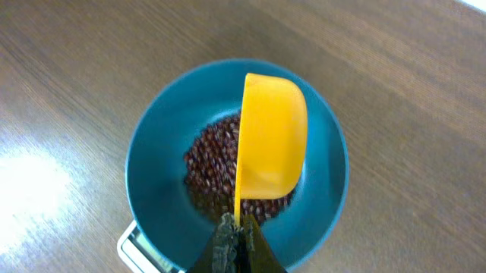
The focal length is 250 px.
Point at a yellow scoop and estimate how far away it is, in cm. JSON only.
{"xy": [272, 142], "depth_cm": 10.1}
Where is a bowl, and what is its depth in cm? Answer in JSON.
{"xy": [201, 97], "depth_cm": 23.4}
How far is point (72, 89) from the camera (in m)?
0.341
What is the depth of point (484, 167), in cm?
25.4
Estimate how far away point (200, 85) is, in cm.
22.0
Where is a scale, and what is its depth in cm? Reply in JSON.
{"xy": [140, 257], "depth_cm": 25.9}
